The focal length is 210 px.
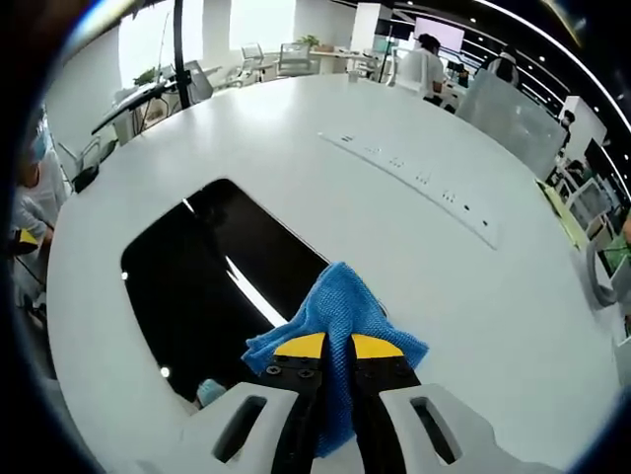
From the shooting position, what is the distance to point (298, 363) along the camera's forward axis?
0.078 metres

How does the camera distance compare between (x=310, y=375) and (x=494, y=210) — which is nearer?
(x=310, y=375)

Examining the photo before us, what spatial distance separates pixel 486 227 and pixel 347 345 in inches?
9.77

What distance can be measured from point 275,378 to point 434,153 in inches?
15.47

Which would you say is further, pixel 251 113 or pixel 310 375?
pixel 251 113

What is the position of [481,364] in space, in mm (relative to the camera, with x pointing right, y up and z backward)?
(139, -111, -122)

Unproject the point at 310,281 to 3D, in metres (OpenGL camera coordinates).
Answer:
(-0.012, -0.031, -0.154)

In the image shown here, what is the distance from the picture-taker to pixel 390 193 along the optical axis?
0.233 m

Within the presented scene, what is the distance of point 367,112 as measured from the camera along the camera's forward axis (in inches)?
15.72

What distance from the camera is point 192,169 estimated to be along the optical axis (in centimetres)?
23.4

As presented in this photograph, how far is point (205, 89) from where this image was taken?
46.07 inches

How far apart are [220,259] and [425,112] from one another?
66.1 cm

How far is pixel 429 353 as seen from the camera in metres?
0.131

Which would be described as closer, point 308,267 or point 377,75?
point 308,267

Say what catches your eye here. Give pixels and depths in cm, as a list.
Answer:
- counter [296,137]: 29.2 cm
- cleaning cloth [341,311]: 11.7 cm
- long pale strip [414,183]: 25.0 cm

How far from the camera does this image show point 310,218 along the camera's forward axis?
197 mm

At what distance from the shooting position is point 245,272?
0.153m

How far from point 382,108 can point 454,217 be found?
376mm
